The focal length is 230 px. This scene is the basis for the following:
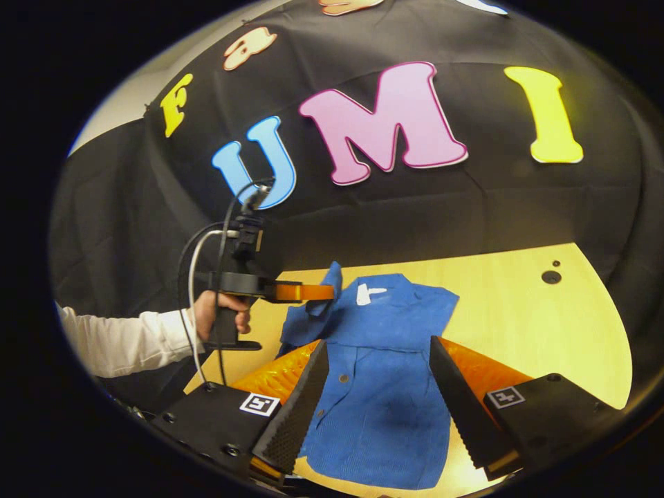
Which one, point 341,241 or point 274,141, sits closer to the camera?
point 274,141

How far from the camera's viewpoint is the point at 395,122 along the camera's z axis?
1.329 feet

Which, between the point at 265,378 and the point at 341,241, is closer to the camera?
the point at 265,378

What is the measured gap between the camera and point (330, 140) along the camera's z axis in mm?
500

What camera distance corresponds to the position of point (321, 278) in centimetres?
80.2

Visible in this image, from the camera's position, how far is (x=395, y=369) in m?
0.336

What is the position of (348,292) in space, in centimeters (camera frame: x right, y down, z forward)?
(4.8, 14.6, 64.6)

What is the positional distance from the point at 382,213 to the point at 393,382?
0.471 metres

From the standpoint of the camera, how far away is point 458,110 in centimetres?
32.7

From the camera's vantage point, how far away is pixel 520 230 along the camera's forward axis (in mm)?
437

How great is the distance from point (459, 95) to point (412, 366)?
63.5cm

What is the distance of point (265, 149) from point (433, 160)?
1.560 feet

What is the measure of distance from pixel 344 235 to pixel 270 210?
285mm

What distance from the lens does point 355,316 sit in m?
0.529

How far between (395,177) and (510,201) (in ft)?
0.998

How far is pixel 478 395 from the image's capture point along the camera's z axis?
5.7 cm

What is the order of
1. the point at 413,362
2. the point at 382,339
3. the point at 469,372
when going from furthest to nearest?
the point at 382,339 > the point at 413,362 > the point at 469,372

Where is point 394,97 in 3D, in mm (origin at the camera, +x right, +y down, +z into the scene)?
(116, -384, 366)

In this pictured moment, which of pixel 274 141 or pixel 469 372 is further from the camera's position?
pixel 274 141

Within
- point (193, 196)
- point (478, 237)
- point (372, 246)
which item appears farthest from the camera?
point (193, 196)

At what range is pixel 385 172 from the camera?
503 mm

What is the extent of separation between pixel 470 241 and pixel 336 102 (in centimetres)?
55.4

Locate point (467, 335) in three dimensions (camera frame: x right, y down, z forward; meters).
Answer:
(0.256, 0.194, 0.339)
